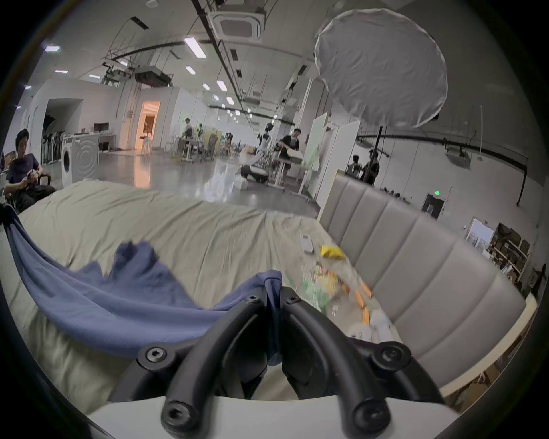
Operator: Depth estimate for the surface at column 284, row 89, please. (Unit: metres)
Robot: 5.67
Operator: Please compute the straight-line distance between the surface at column 162, row 182 and the surface at column 284, row 89. (Unit: metres)
Robot: 6.45
Operator: How far is it from the surface at column 342, row 135 over to the surface at column 248, row 274, in metres?
Robot: 3.07
Operator: Give me the range from the camera to the surface at column 162, row 182. (Unit: metres)
Robot: 2.50
Operator: What's the camera's distance to the surface at column 209, row 122, in metres?
Robot: 5.91
Operator: Does the camera see the surface at column 154, row 141 from a shorter distance than the surface at column 352, row 129? Write 1 for yes and 0 for no.
Robot: 0
Operator: In terms of depth, which comes first from the camera: the surface at column 248, row 274 or the surface at column 342, row 135?
Robot: surface at column 248, row 274
